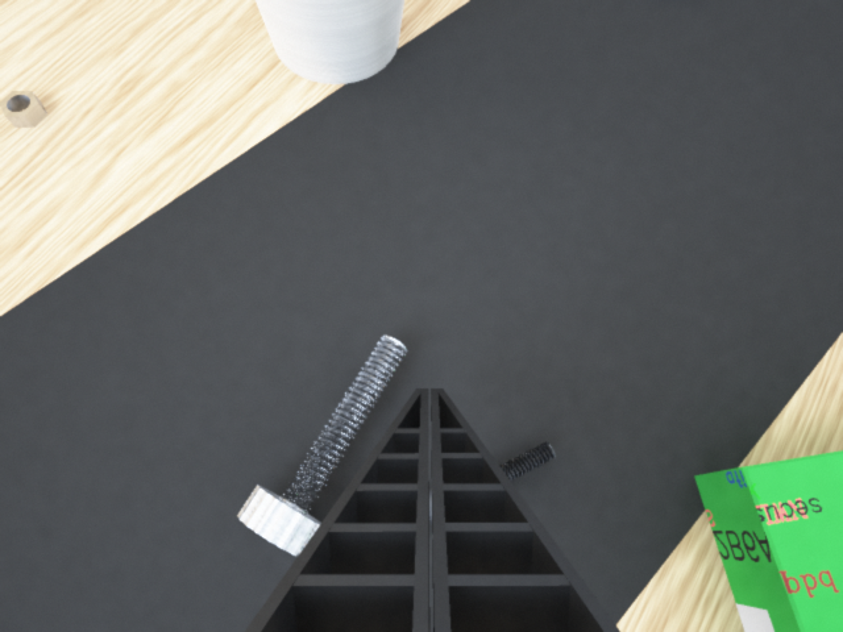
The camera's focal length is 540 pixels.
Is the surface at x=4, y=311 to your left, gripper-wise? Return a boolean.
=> True
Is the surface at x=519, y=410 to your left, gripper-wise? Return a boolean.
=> False
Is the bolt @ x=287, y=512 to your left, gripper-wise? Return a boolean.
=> True
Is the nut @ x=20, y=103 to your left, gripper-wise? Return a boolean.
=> True
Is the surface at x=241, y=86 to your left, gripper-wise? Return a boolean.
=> True
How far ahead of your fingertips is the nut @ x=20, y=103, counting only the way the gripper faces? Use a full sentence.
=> The along-axis distance from the fingertips to the nut @ x=20, y=103 works out to 10.4cm.
